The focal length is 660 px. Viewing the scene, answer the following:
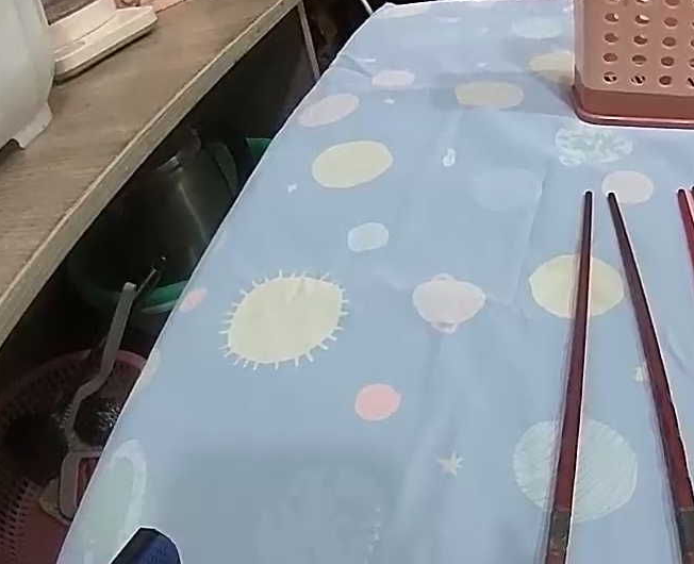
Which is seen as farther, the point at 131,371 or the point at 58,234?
the point at 131,371

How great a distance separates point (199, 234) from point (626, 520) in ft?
1.996

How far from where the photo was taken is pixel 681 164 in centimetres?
36.1

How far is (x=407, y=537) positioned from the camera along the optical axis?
22.8 cm

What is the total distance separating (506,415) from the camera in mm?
259

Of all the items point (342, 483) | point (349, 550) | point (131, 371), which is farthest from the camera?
point (131, 371)

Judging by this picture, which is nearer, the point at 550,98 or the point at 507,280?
the point at 507,280

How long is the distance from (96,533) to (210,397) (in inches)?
3.33

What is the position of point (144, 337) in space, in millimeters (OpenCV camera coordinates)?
(-221, 57, 685)

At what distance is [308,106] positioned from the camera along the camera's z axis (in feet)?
1.662

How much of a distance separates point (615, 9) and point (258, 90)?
59.3 centimetres

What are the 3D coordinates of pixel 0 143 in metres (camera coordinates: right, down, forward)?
(-0.280, -0.114, 0.466)

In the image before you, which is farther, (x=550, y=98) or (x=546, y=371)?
(x=550, y=98)

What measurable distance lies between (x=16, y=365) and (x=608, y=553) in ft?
2.197

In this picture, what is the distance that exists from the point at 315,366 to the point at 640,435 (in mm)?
148

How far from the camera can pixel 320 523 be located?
24.1 centimetres

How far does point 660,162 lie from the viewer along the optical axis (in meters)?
0.365

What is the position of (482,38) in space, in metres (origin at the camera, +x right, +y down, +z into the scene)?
(0.115, -0.219, 0.547)

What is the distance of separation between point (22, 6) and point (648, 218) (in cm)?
47.8

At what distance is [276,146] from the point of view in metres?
0.476

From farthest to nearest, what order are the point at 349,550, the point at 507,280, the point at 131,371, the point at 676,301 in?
the point at 131,371 > the point at 507,280 > the point at 676,301 > the point at 349,550

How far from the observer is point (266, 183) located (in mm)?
434

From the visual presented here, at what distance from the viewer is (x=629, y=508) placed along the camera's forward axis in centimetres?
21.4
